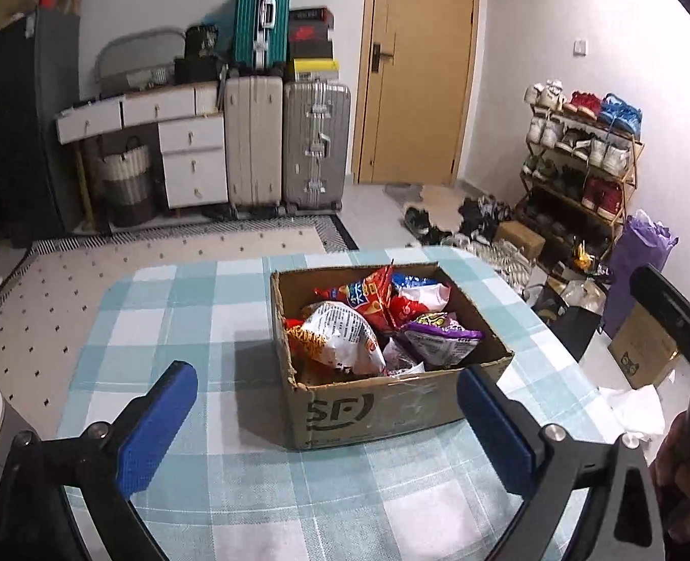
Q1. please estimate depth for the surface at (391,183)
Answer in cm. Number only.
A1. 231.2

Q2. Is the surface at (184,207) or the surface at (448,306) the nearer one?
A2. surface at (448,306)

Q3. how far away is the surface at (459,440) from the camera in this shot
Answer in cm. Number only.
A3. 29.8

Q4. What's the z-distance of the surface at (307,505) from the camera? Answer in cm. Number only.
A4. 22.5

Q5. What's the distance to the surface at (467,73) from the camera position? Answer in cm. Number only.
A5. 194.5

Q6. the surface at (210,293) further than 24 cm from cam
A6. yes

